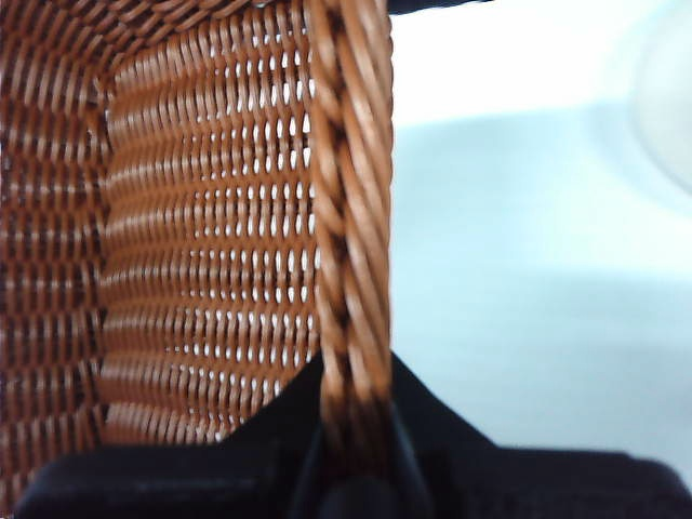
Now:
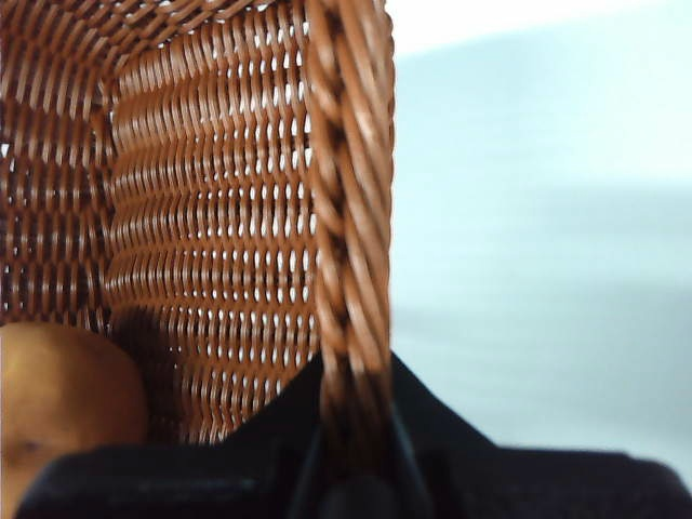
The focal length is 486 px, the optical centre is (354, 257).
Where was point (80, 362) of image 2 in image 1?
[70, 363]
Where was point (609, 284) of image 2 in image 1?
[495, 324]
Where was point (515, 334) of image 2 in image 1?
[425, 363]
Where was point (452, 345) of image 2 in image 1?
hidden
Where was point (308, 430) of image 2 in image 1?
on the gripper
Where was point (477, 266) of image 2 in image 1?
[398, 309]
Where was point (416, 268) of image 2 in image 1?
hidden
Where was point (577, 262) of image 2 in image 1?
[473, 306]
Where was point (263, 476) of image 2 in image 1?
on the gripper
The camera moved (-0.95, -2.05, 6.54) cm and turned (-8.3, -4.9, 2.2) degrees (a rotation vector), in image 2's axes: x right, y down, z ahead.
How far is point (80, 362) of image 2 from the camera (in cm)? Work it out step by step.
Match in image 1: (70, 363)
Lens distortion: small
With the camera's turn undone = (70, 363) rotated by (8.3, 4.9, -2.2) degrees = (131, 297)
Shift in y = 297 − 362 = -65 px
Pixels from centre = 297 − 257 = 40 px
Depth = (focal length × move down − pixels from centre × move ahead) / shift = (486 × (-2.05) − 40 × 6.54) / (-65) = (-996.3 − 261.6) / (-65) = -1257.9 / (-65) = 19.4 cm
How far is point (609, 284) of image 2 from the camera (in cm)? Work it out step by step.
Match in image 1: (495, 324)
Lens distortion: small
With the camera's turn undone = (495, 324) rotated by (8.3, 4.9, -2.2) degrees = (541, 248)
Shift in x = 541 − 609 = -68 px
Pixels from centre = 541 − 354 = 187 px
Depth = (focal length × move right − pixels from centre × move ahead) / shift = (486 × (-0.95) − 187 × 6.54) / (-68) = (-461.7 − 1222.98) / (-68) = -1684.68 / (-68) = 24.8 cm
